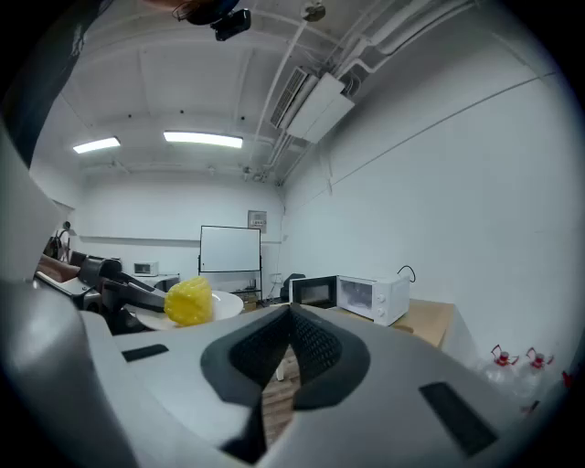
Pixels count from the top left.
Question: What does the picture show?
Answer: A wide-angle view past a gripper in a white room, with a yellow object by a white plate, a microwave on a wooden surface and a whiteboard in the background.

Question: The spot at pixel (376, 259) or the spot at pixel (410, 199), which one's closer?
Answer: The spot at pixel (410, 199)

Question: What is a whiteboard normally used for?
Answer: Writing and drawing with markers

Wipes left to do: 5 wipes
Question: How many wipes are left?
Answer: 5 wipes

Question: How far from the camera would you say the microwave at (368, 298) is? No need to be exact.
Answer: 0.7m

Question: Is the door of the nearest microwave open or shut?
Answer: The door of the nearest microwave is open.

